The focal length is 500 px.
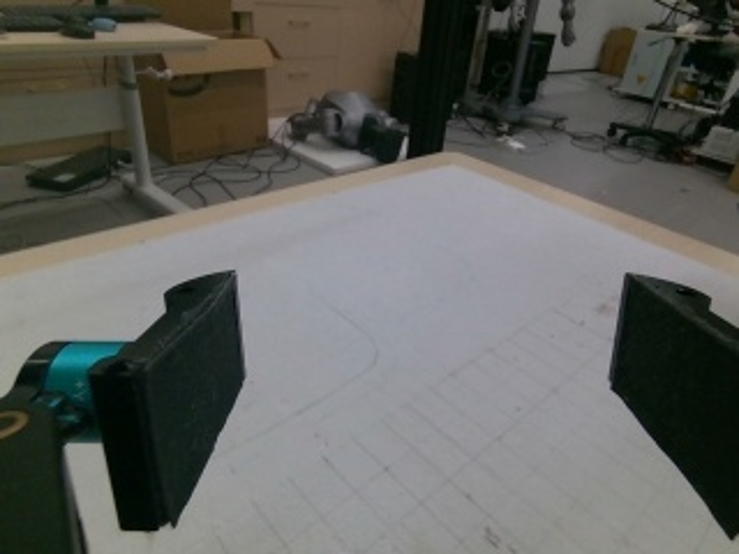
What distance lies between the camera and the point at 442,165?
692mm

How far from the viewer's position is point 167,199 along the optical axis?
1.795m

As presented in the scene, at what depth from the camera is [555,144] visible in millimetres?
3148

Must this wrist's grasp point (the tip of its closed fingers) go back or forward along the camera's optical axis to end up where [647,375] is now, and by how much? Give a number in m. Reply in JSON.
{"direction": "back", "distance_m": 0.025}

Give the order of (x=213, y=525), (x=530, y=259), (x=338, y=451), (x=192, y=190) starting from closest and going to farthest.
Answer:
1. (x=213, y=525)
2. (x=338, y=451)
3. (x=530, y=259)
4. (x=192, y=190)

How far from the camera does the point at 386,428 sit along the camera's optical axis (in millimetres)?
265

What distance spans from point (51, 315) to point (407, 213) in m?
0.314

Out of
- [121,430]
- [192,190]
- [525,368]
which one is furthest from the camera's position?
[192,190]

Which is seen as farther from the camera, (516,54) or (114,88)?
(516,54)

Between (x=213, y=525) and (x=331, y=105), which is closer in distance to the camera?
(x=213, y=525)

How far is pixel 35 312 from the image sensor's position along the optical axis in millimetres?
324

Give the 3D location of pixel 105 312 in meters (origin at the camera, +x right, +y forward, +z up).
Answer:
(-0.174, 0.330, -0.024)

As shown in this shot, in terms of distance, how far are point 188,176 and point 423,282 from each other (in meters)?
2.021

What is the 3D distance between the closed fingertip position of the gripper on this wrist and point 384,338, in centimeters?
22.0

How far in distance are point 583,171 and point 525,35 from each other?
45.47 inches

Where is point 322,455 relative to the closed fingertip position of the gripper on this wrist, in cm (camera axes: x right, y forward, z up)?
(-3.6, 13.4, -8.2)

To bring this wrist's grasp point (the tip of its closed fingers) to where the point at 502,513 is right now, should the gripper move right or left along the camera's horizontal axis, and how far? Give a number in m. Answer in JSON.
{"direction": "right", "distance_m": 0.048}

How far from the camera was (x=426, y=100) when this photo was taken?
1.413 m

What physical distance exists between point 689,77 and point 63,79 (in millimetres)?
4313

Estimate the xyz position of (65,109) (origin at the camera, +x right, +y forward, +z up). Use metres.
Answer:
(-0.996, 1.640, 0.549)

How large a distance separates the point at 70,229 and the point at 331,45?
1.907 metres

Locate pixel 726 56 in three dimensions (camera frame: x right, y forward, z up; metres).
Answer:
(2.698, 3.700, 1.669)

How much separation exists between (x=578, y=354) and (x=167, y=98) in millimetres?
2230

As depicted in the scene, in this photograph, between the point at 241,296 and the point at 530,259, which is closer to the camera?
the point at 241,296

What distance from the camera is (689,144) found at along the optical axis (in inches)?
122.51

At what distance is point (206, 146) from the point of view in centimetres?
236.8

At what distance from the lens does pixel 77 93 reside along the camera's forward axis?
1642 mm
